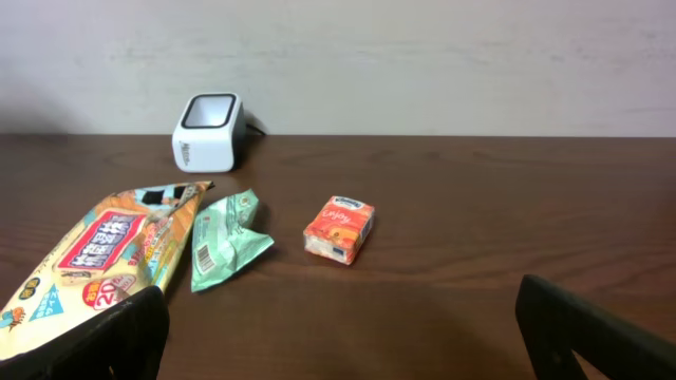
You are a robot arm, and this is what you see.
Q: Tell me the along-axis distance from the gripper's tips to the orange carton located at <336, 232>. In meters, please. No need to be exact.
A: I'd say 0.21 m.
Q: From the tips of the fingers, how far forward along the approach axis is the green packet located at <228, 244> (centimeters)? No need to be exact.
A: 19 cm along the approach axis.
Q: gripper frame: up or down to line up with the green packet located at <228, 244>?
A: For pointing at the green packet located at <228, 244>, the required vertical shift in the gripper frame is down.
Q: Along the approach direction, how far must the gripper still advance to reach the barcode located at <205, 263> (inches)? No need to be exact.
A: 7 in ahead.
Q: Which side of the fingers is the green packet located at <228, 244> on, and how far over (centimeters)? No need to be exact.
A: For the green packet located at <228, 244>: 10 cm left.
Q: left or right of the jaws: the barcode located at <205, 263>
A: Looks like left.
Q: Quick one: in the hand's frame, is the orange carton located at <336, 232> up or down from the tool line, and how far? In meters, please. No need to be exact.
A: The up/down offset of the orange carton located at <336, 232> from the tool axis, in the gripper's own frame, is 0.10 m down.
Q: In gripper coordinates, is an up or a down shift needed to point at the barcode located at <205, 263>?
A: For pointing at the barcode located at <205, 263>, the required vertical shift in gripper coordinates is down.
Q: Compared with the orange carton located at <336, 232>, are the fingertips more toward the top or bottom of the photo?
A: The fingertips are closer to the bottom edge than the orange carton located at <336, 232>.
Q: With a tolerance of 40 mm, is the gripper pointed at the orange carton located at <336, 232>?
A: No
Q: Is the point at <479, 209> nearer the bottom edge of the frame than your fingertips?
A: No.
